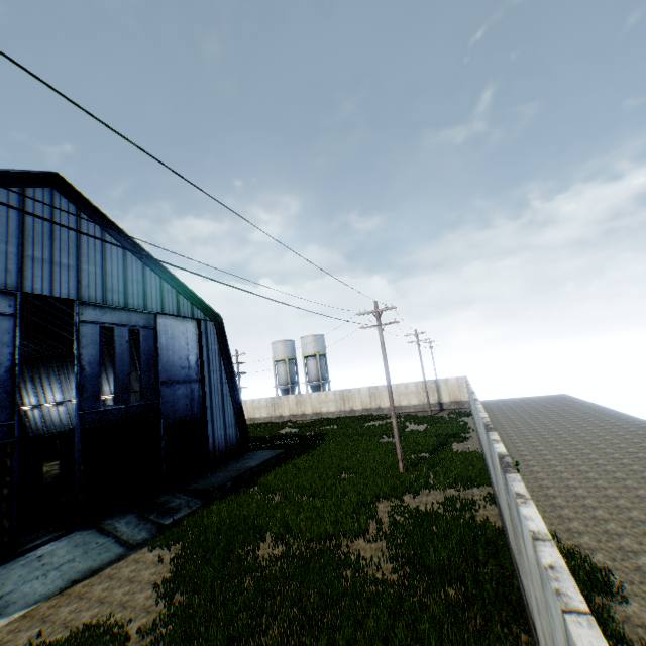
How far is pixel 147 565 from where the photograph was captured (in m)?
11.9

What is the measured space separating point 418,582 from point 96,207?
22.1 metres

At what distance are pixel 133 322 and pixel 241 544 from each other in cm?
1333

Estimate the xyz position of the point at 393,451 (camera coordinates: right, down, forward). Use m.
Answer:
(4.86, 8.92, 22.38)

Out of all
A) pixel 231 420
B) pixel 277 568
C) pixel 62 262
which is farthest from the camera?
pixel 231 420

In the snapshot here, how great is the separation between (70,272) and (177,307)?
22.1 feet

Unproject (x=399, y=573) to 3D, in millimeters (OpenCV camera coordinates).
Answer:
(2258, 7432, 9570)

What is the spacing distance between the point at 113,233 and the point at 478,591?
22.7 meters

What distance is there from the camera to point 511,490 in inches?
213

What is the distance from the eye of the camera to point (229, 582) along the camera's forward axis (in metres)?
9.87

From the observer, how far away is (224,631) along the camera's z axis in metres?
7.96

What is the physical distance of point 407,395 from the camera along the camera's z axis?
1608 inches

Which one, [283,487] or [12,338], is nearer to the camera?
[12,338]

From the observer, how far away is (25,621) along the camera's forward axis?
9586 mm

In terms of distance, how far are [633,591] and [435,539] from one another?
4615mm

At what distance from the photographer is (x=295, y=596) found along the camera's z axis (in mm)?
8750

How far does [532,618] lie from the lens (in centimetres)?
610

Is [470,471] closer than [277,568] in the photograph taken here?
No

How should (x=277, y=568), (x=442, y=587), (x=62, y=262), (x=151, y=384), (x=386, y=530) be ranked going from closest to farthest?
(x=442, y=587)
(x=277, y=568)
(x=386, y=530)
(x=62, y=262)
(x=151, y=384)

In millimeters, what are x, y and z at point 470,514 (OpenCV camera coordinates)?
(5780, 7476, 12625)

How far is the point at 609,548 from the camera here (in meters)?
9.50

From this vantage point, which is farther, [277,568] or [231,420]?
[231,420]

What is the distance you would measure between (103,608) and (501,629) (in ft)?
36.0
